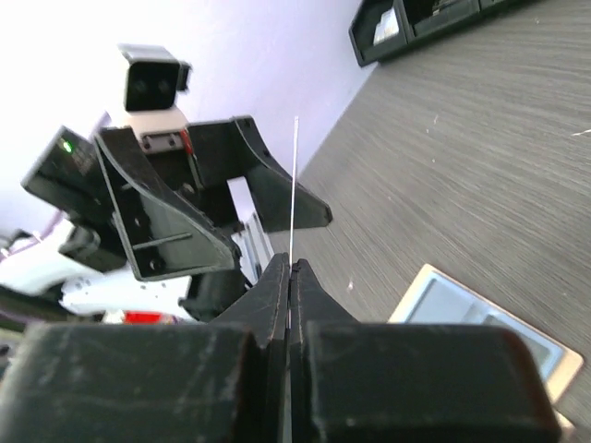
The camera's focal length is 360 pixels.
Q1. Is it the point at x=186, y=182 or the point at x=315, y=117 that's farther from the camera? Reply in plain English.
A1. Farther: the point at x=315, y=117

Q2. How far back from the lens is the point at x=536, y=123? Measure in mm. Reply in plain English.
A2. Maybe 351 millimetres.

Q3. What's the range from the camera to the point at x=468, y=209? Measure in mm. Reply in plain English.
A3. The camera is 372 millimetres from the point at x=468, y=209.

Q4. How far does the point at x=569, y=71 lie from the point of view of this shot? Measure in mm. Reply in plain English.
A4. Close to 345 millimetres.

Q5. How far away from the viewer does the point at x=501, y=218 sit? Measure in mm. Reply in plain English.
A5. 339 millimetres, roughly.

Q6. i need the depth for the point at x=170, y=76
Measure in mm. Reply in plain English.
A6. Depth: 269 millimetres.

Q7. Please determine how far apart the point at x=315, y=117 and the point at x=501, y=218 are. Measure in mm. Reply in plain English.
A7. Approximately 485 millimetres.

